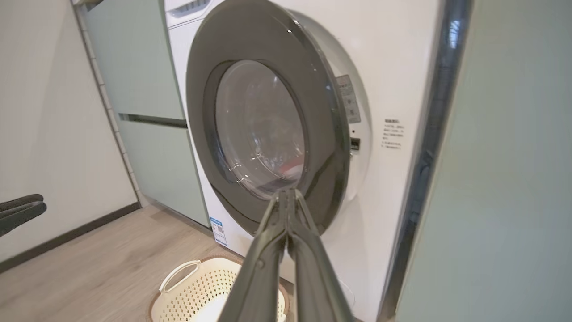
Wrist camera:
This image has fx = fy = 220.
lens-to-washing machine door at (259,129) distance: 529 millimeters
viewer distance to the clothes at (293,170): 500 millimeters
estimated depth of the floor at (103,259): 793 millimeters
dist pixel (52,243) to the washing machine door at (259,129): 1040 millimeters
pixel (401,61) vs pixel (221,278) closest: pixel (401,61)
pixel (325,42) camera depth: 347 millimeters
